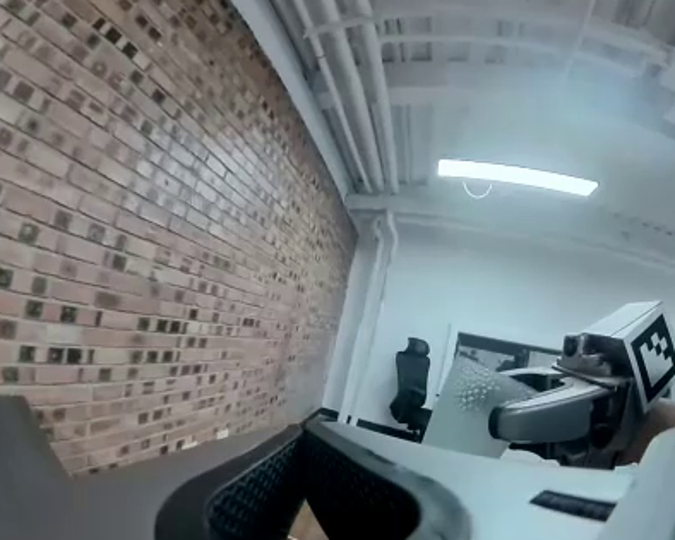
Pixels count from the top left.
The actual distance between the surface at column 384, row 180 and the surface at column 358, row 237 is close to 1.03 m.
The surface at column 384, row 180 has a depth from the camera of 2.48 m.
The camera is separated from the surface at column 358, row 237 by 3.39 m.
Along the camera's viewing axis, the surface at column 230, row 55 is 0.89 m out.
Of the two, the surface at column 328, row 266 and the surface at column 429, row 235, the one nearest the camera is the surface at column 328, row 266.
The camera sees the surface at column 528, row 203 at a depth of 2.40 m.
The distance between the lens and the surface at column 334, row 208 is 2.40 m.
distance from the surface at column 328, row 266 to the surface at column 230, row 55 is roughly 1.84 m
